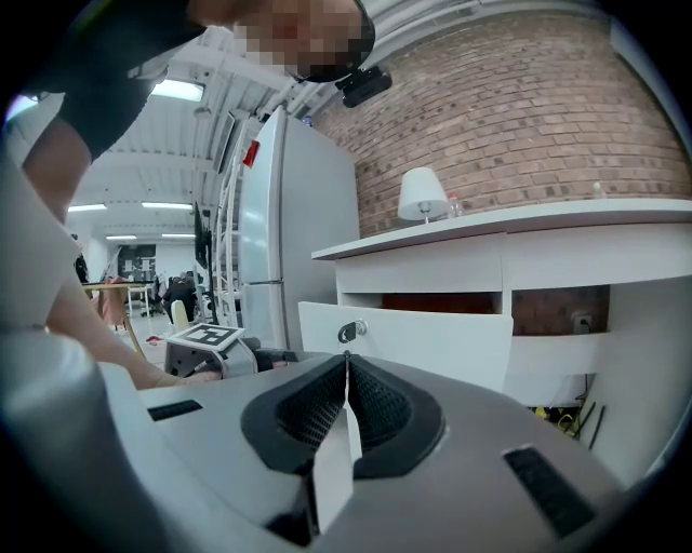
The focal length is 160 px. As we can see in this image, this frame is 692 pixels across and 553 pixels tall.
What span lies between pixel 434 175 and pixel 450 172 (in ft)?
0.617

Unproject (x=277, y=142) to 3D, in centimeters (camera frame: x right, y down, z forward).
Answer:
(-29.2, -55.6, 54.1)

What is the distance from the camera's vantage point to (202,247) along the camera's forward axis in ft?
5.478

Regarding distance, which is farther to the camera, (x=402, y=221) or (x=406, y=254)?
(x=402, y=221)

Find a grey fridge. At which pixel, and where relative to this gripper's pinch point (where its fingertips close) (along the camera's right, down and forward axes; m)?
[292, 239], offset (-0.203, -0.189, 0.495)

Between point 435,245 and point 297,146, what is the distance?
2.504 ft

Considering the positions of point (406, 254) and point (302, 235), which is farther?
point (302, 235)

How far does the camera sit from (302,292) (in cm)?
62.6

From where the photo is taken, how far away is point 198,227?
4.896 ft

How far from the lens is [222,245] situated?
110.7cm

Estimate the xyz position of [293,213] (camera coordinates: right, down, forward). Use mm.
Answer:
(-212, -243, 607)

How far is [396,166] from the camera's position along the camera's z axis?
81.6 centimetres

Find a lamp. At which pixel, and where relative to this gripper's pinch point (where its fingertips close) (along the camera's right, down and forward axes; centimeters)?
(423, 194), offset (28.3, -34.2, 42.0)

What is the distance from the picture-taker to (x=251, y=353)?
0.388 feet

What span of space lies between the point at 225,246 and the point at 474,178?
5.316 feet

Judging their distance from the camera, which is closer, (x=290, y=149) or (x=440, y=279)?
(x=440, y=279)

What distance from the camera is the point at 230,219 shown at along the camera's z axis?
2.889 ft

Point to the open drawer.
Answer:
[421, 340]

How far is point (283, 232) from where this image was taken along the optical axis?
1.886 ft

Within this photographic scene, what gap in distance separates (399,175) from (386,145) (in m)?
0.253
